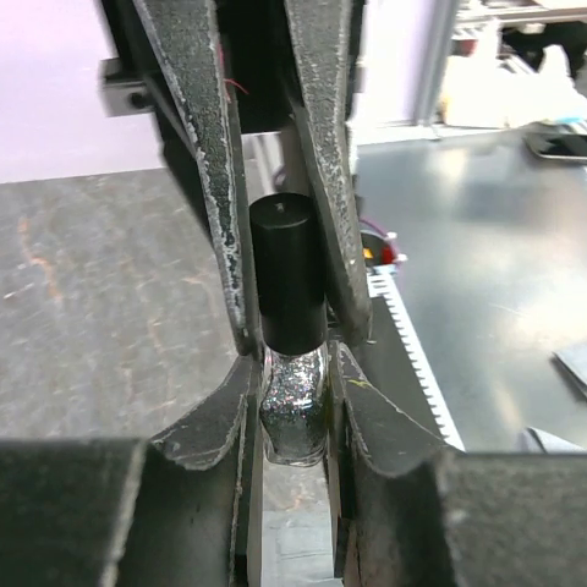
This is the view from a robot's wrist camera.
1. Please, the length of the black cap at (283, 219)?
~3.7 centimeters
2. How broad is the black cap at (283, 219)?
~1.5 centimeters
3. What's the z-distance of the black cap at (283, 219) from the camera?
~9.8 centimeters
